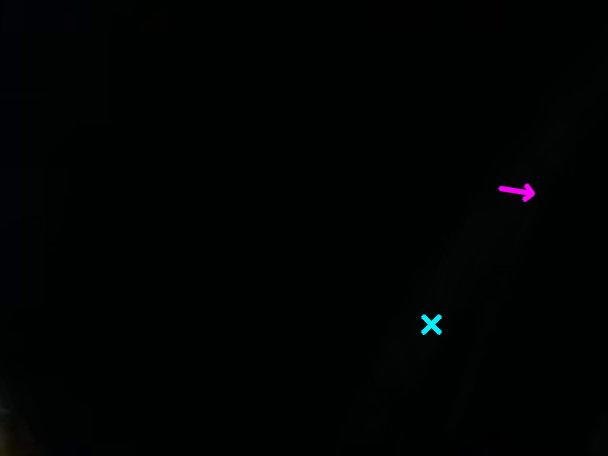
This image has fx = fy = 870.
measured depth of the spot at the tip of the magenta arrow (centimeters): 6.9
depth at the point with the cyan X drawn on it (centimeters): 7.1
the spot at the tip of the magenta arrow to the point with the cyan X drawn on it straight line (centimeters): 1.3
